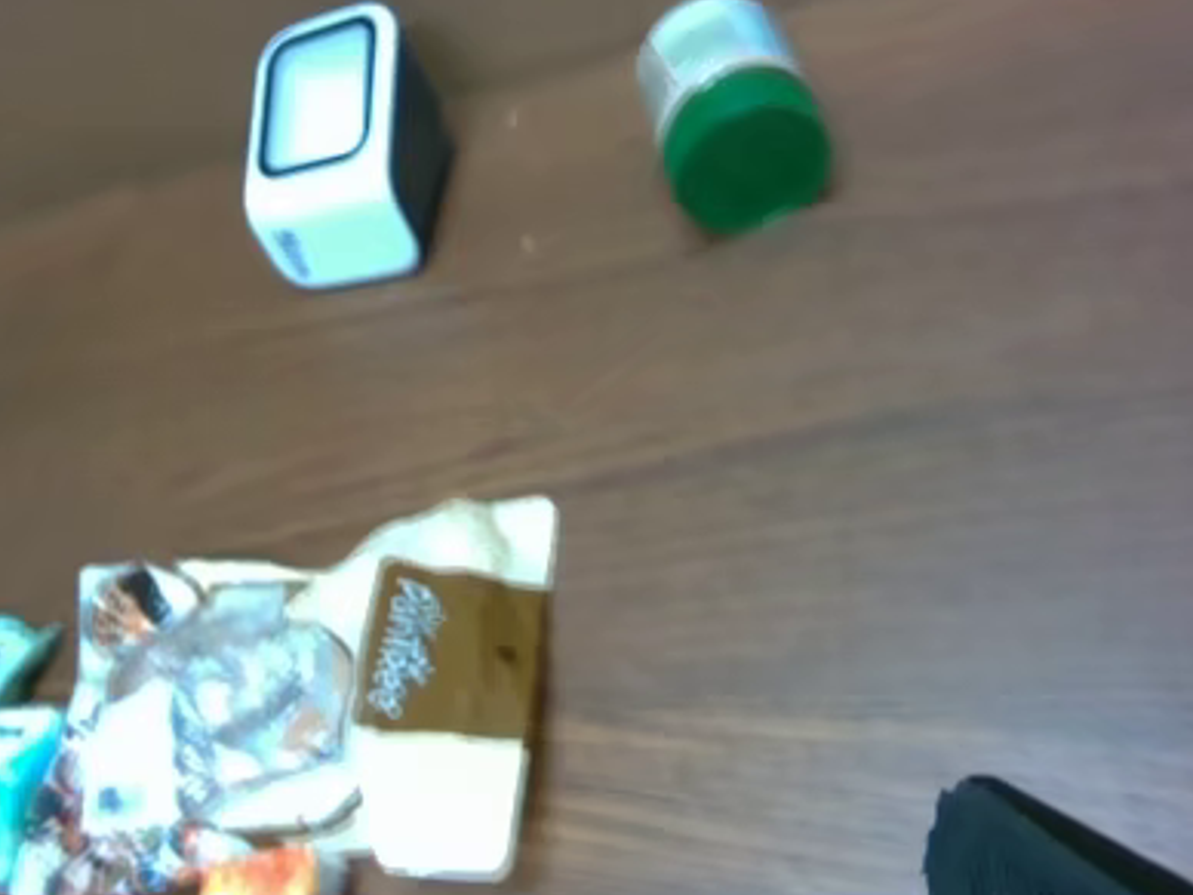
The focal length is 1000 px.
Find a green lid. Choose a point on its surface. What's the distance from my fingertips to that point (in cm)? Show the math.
Where the fingertips would meet: at (456, 824), depth ≈ 9.5 cm
Green lid: at (745, 143), depth ≈ 40.3 cm
Ahead = object depth - fingertip depth = 40.3 - 9.5 = 30.8 cm
Right of the fingertips ≈ 11.7 cm
Down from the fingertips ≈ -16.2 cm
Distance = sqrt(ahead^2 + right^2 + down^2) = sqrt(30.8^2 + 11.7^2 + (-16.2)^2) = 36.7 cm
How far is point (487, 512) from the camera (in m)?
0.423
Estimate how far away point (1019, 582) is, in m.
0.316
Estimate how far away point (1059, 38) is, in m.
0.422
